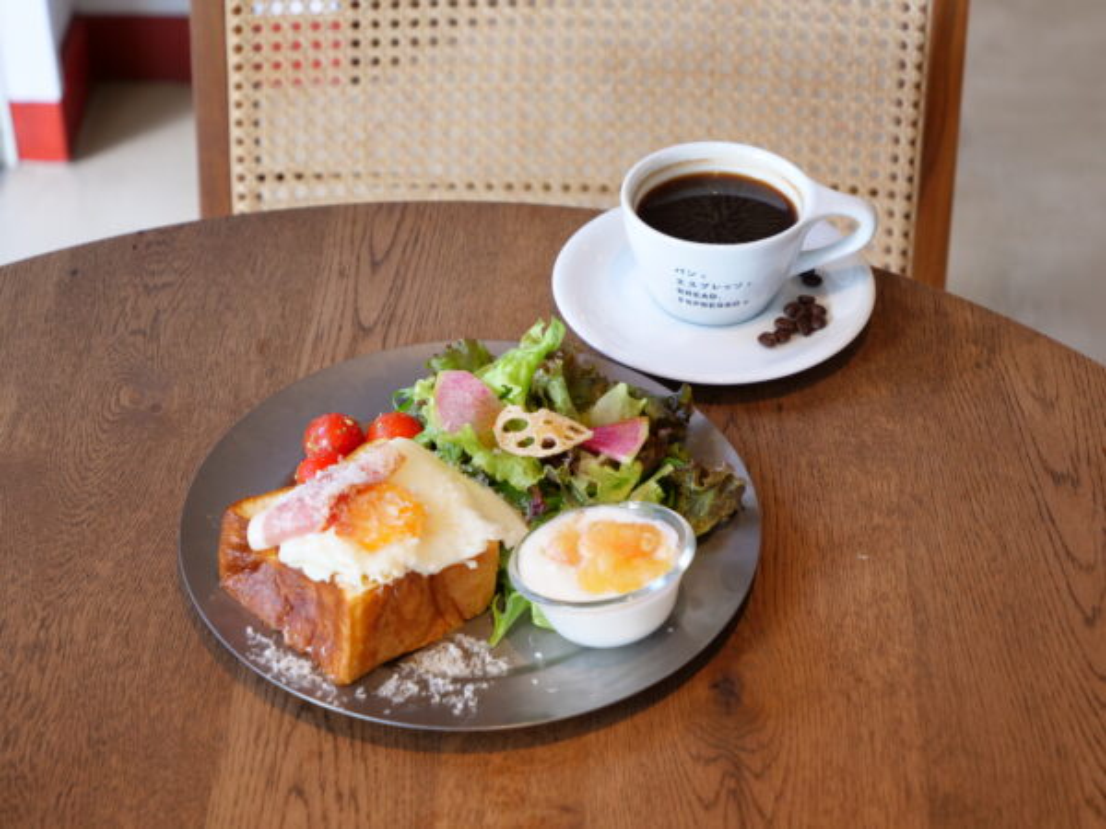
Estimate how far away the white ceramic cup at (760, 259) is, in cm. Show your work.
Edge pixels: (624, 227), (877, 227)
True size ≈ 12.1 cm
Apparent size = 877 - 624 = 253 px
Focal length ≈ 2420 px
Distance from the camera = focal length × true size / apparent size = 2420 × 12.1 / 253 = 115.7 cm
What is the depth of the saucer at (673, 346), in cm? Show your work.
Edge pixels: (551, 270), (861, 332)
True size ≈ 15.4 cm
Apparent size = √((861 - 551)² + (332 - 270)²) = 316 px
Distance from the camera = focal length × true size / apparent size = 2420 × 15.4 / 316 = 117.9 cm
